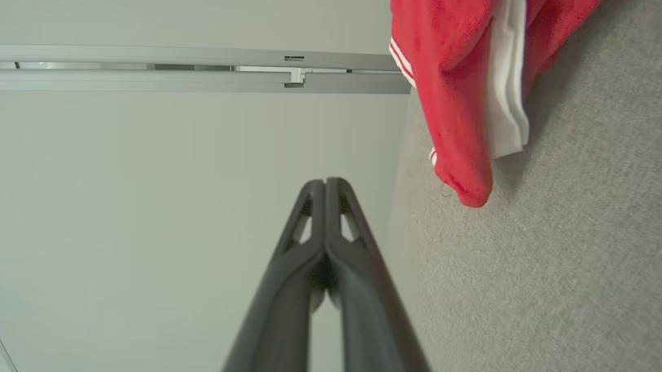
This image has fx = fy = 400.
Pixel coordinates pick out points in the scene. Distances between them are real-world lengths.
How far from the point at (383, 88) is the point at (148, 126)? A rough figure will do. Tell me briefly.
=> ~383mm
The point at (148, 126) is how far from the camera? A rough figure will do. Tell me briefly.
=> 633mm from the camera.
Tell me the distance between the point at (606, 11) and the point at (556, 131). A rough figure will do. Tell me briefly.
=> Close to 55mm.
